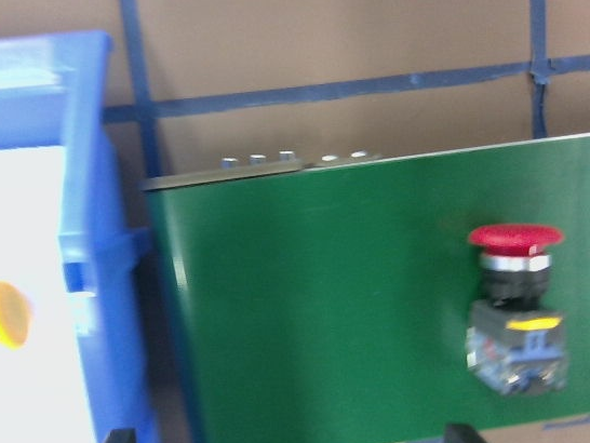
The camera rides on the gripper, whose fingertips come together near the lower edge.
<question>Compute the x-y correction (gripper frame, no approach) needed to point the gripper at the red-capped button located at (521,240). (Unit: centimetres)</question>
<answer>11.6 cm right and 5.7 cm up</answer>
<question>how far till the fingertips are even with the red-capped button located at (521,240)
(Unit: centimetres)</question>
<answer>8.4 cm</answer>
